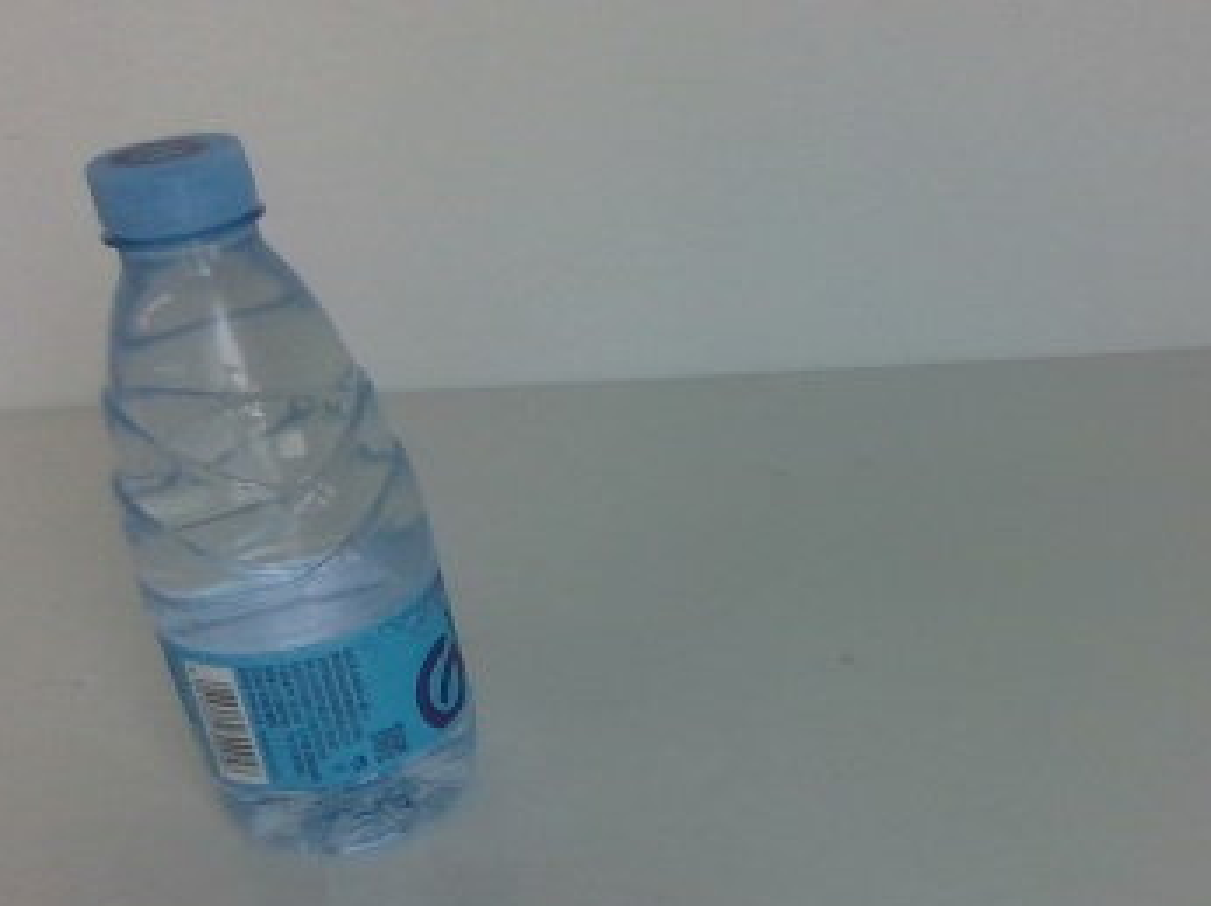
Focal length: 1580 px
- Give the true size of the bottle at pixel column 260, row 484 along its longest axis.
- ~6.5 in.
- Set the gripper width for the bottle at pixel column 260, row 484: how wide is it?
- ~2.4 in.
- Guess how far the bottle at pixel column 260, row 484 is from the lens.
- ~13.3 in.
